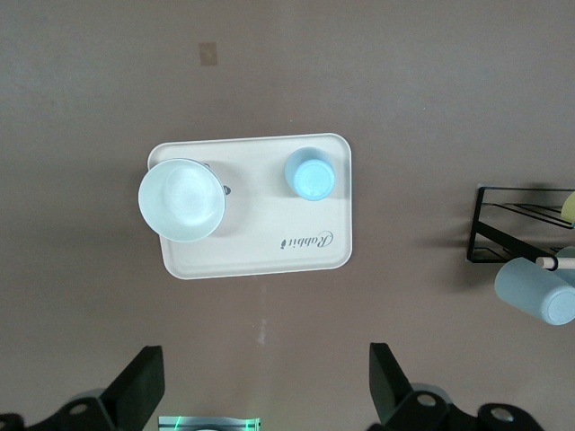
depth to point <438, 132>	53.8 cm
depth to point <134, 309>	59.0 cm
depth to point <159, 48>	48.5 cm
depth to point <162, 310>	59.4 cm
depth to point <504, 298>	51.7 cm
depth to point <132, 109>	50.4 cm
